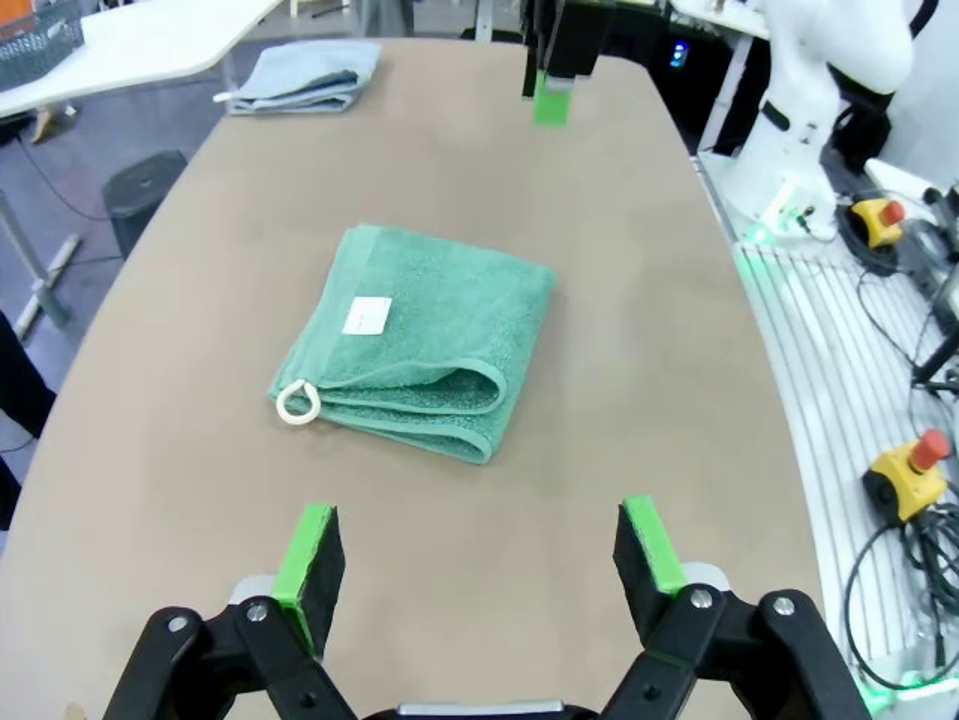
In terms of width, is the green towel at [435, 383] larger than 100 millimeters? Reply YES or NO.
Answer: YES
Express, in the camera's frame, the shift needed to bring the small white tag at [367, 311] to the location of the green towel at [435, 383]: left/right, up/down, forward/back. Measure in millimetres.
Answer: right: 52, down: 52, back: 24
